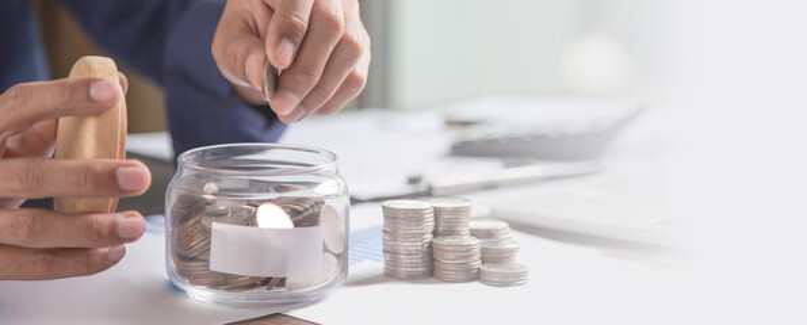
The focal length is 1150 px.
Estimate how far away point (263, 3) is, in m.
0.705
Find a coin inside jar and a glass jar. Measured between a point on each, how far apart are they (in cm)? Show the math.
Coin inside jar: pixel (332, 230), depth ≈ 55.3 cm
Glass jar: pixel (256, 225), depth ≈ 53.0 cm
Gap across the image ≈ 3.4 cm
Depth gap = 55.3 - 53.0 = 2.3 cm
Straight-line distance = sqrt(gap across the image^2 + depth gap^2) = sqrt(3.4^2 + 2.3^2) = 4.1 cm
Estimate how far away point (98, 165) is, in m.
0.528
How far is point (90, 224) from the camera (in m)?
0.548
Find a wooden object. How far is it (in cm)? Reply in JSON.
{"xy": [92, 136], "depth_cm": 53.5}
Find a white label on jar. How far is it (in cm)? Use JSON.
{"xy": [266, 251], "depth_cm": 52.9}
